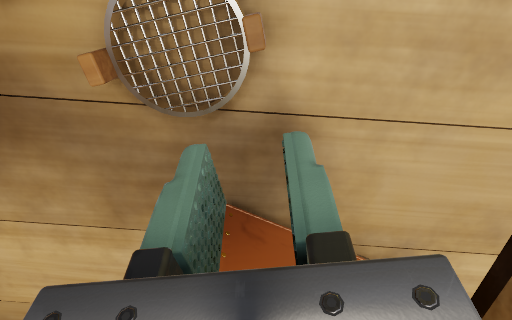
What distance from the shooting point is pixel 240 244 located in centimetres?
25.2

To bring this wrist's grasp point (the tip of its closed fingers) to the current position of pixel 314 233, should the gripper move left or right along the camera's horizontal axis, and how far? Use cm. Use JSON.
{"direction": "right", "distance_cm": 1.7}

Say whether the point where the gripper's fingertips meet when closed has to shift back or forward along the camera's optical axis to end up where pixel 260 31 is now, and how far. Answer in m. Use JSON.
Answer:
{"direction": "forward", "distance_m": 0.053}

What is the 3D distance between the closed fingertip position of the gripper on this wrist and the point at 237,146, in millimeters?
135

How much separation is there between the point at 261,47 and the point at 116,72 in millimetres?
115

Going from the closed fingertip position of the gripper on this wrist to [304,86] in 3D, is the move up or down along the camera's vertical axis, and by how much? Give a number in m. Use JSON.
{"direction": "up", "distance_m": 0.065}

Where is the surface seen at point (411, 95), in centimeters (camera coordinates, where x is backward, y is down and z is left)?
(-23.6, -5.2, -12.7)

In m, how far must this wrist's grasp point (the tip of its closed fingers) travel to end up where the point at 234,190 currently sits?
0.160

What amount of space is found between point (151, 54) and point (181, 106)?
0.043 metres

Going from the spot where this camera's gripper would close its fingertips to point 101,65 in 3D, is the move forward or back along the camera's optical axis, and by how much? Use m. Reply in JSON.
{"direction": "forward", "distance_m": 0.073}

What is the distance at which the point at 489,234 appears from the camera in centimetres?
30.2

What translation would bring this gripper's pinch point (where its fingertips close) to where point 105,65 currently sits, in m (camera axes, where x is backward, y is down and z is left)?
(-0.078, -0.073, 0.107)

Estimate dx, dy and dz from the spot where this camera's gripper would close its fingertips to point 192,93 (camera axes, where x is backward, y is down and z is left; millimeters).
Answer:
(-97, -57, 48)

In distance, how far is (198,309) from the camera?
61 millimetres

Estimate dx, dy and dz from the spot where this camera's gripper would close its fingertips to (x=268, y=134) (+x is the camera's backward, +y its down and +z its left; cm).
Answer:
(-12.6, -2.8, -1.3)

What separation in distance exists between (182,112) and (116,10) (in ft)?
0.270

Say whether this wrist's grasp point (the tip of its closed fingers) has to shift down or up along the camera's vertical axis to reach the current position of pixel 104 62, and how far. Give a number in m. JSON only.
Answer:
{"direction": "up", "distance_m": 0.075}

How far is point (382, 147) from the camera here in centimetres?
25.9

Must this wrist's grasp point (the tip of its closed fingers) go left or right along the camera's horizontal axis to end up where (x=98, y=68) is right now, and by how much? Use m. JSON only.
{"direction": "left", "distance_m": 0.107}

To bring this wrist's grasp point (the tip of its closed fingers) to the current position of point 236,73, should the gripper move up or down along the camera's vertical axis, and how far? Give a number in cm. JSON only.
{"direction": "up", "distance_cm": 7.5}
